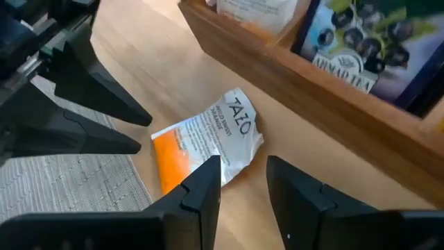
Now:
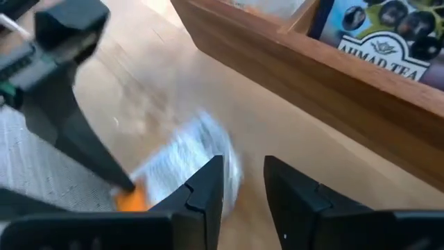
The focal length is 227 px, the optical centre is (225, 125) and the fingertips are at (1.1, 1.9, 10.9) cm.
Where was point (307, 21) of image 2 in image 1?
[291, 36]
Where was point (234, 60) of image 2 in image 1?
[232, 63]
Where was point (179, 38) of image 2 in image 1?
[186, 39]
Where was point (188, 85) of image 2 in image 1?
[196, 79]
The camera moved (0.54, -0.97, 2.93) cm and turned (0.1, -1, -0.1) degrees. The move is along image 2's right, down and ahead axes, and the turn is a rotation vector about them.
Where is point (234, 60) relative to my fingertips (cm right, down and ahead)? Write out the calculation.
Same point in image 1: (232, 63)
Lens distortion: small
With the camera's turn undone = (232, 63) rotated by (-0.1, 1, 0.1) degrees = (236, 63)
Disparity in y = 63 − 60 = 3 px, too small to triangulate
Estimated depth ≈ 14.3 cm
Right of the camera = (x − centre x) × depth / focal length = (234 − 225) × 14.3 / 227 = 0.6 cm
Down from the camera = (y − centre y) × depth / focal length = (60 − 125) × 14.3 / 227 = -4.1 cm
Offset = (right, down, depth) − fingertips = (0.6, -4.1, 14.3) − (1.1, 1.9, 10.9) = (-0.5, -6.0, 3.4) cm
Between the fingers? no
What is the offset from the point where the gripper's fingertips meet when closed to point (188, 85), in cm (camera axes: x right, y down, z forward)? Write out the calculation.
Same point in image 1: (196, 79)
Lens distortion: small
With the camera's turn undone = (196, 79) rotated by (-0.1, 1, 0.1) degrees = (200, 79)
Disparity in x = 200 − 188 = 12 px
Pixels from centre = 200 − 225 = -25 px
Depth = (focal length × move right − pixels from centre × move ahead) / disparity = (227 × 0.54 − (-25) × 2.93) / 12 = (122.58 − (-73.25)) / 12 = 195.83 / 12 = 16.3 cm
Right of the camera = (x − centre x) × depth / focal length = (188 − 225) × 16.3 / 227 = -2.7 cm
Down from the camera = (y − centre y) × depth / focal length = (85 − 125) × 16.3 / 227 = -2.9 cm
Offset = (right, down, depth) − fingertips = (-2.7, -2.9, 16.3) − (1.1, 1.9, 10.9) = (-3.8, -4.8, 5.4) cm
Between the fingers? no
